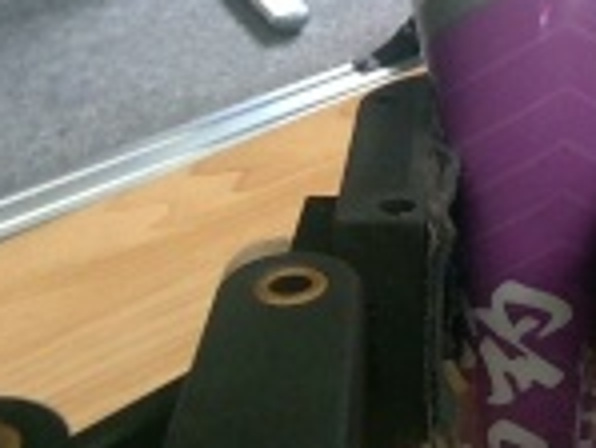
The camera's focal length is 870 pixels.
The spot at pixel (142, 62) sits 144.5 centimeters from the camera.
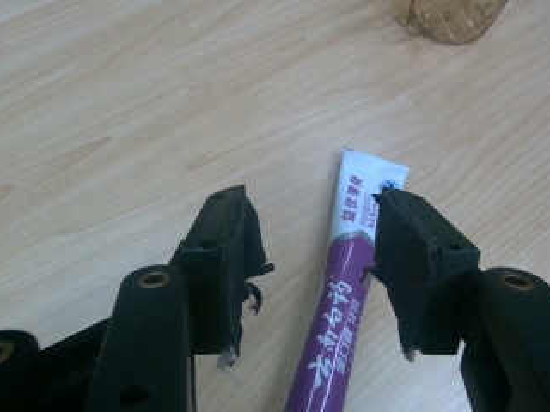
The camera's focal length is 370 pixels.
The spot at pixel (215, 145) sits 26.8 centimeters from the camera.
